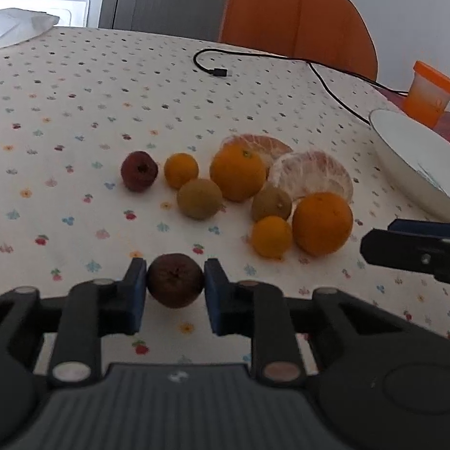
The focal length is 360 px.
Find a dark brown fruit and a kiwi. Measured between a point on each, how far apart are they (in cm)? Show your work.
Dark brown fruit: at (175, 279), depth ≈ 13.5 cm
Kiwi: at (199, 198), depth ≈ 22.2 cm
Gap across the image ≈ 3.1 cm
Depth gap = 22.2 − 13.5 = 8.7 cm
Distance = √(gap across the image² + depth gap²) = √(3.1² + 8.7²) = 9.2 cm
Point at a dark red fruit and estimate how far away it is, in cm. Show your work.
Location: (139, 171)
Edge pixels: (124, 185), (151, 158)
Size in pixels = √((151 − 124)² + (185 − 158)²) = 38 px
True size ≈ 2.5 cm
Distance = focal length × true size ÷ size in pixels = 360 × 2.5 ÷ 38 = 23.7 cm
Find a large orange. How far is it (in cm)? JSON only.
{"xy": [323, 223], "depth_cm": 21.1}
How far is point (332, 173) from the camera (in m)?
0.28
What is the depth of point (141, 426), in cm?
4.6
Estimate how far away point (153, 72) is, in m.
0.41
